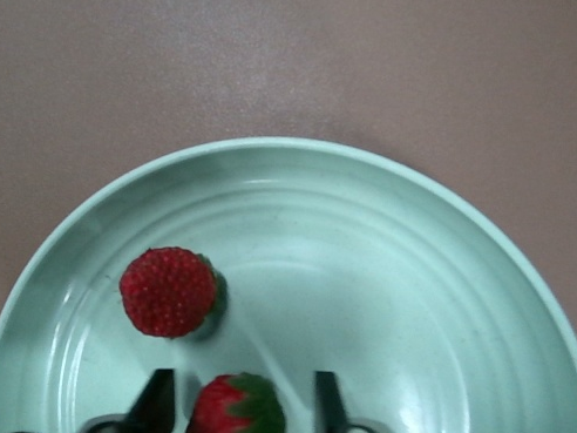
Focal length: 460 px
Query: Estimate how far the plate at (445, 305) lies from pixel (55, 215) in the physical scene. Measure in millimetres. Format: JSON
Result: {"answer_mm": 150}
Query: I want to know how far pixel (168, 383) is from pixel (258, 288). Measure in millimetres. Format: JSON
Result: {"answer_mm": 44}
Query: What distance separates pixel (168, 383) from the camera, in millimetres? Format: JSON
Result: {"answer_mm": 146}
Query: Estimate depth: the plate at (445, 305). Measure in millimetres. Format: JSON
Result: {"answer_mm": 154}
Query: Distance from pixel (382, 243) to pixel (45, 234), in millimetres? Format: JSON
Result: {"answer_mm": 130}
